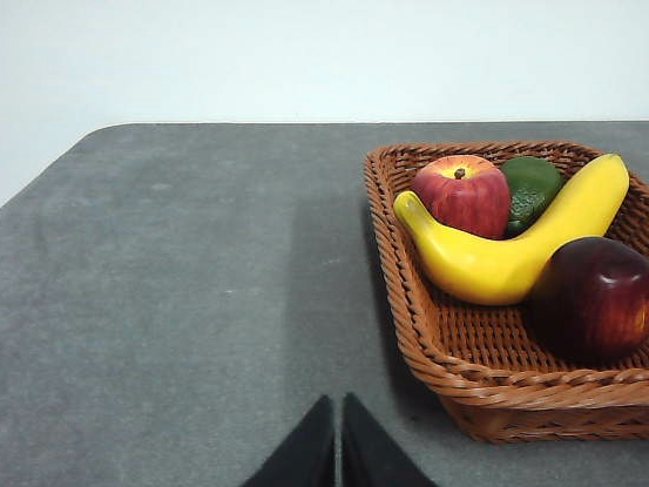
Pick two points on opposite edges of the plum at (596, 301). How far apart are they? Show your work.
Real size ≈ 6.6 cm
Endpoints: (563, 356), (630, 248)
Size in pixels = sqrt((630 - 563)^2 + (356 - 248)^2) = 127 px
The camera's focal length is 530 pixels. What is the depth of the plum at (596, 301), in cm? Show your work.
Depth = focal length * real size / size in pixels = 530 * 6.6 / 127 = 27.5 cm
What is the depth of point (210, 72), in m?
0.653
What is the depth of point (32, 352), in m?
0.310
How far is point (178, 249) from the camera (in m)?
0.413
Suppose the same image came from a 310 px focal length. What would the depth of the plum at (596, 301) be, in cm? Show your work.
Depth = focal length * real size / size in pixels = 310 * 6.6 / 127 = 16.1 cm
